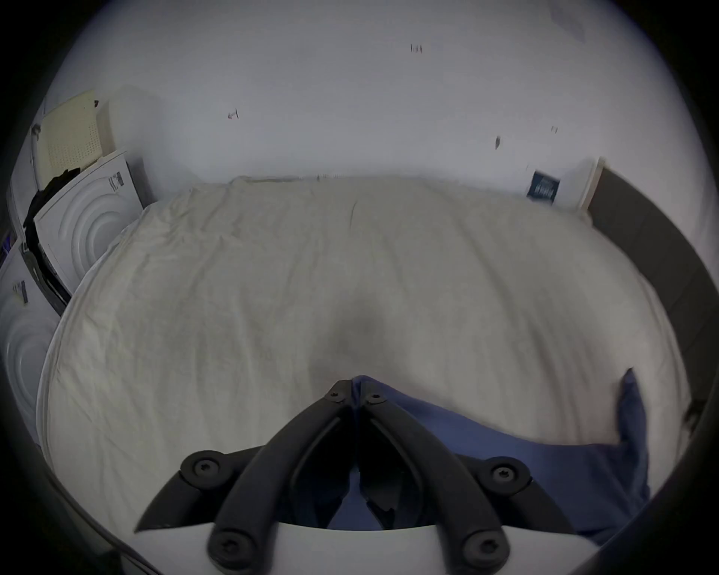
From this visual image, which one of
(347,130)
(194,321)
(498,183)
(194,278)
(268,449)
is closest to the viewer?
(268,449)

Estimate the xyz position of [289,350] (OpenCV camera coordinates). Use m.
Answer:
(-0.075, 0.066, 0.213)

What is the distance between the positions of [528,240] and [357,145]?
609 mm

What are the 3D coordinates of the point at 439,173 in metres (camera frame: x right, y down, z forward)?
(0.296, -0.429, 0.686)

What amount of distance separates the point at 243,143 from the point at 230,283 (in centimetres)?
68.6

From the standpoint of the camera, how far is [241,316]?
0.786 ft

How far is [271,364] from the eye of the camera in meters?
0.201

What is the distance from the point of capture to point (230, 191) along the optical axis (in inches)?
21.49

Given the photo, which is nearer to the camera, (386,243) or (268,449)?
(268,449)

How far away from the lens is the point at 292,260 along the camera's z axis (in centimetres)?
31.2

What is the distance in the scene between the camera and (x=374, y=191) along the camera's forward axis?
51.8 cm

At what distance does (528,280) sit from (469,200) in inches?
12.85

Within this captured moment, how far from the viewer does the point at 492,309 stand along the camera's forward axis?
0.836ft

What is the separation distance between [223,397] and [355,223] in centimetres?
34.7

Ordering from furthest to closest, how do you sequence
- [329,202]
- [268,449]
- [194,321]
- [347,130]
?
1. [347,130]
2. [329,202]
3. [194,321]
4. [268,449]

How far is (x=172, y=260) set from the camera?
0.317m

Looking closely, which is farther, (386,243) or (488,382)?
(386,243)

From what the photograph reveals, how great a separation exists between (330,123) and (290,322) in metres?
0.688

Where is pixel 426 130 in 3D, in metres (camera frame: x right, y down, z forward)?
(0.228, -0.541, 0.576)

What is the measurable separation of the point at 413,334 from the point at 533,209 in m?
0.717

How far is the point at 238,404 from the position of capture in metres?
0.169

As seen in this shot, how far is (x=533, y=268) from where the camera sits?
319 millimetres

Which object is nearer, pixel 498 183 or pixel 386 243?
pixel 386 243
